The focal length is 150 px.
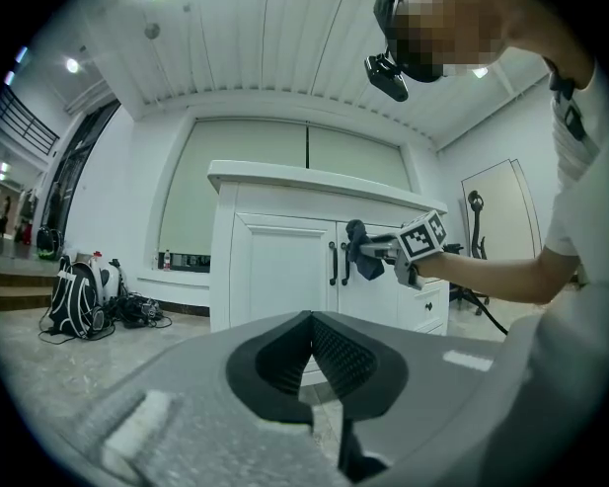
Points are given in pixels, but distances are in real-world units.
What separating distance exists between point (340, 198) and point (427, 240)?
280mm

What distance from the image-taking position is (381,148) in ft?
6.523

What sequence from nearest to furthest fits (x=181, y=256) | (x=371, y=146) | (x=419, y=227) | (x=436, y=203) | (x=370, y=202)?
(x=419, y=227), (x=370, y=202), (x=436, y=203), (x=181, y=256), (x=371, y=146)

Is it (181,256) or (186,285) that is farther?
(181,256)

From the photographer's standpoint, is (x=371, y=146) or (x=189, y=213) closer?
(x=189, y=213)

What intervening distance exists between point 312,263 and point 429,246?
271 millimetres

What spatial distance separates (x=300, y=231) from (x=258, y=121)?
2197 millimetres

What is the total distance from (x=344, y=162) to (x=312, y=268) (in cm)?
188.2

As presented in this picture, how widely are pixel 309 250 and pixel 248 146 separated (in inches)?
72.83

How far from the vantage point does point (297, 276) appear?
0.378 m

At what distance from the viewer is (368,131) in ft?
6.174

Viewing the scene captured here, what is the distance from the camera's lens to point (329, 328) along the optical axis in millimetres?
86

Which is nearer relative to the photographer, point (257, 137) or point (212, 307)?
point (212, 307)

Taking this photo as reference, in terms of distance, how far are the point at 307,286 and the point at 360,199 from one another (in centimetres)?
32.5

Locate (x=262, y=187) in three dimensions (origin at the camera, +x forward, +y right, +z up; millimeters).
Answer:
(381, -116, 153)

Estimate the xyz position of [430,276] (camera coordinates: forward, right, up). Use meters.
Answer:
(0.253, 0.265, -0.070)

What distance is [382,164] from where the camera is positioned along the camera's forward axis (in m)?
1.925

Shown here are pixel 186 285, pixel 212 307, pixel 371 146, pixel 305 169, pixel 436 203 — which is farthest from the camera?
pixel 371 146

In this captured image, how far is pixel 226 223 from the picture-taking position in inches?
13.59

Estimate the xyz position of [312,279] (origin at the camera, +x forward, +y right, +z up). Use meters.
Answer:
(0.386, 0.021, -0.094)

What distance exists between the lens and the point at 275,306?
1.158 ft

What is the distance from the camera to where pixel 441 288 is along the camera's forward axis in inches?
20.13

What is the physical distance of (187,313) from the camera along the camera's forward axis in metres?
1.088
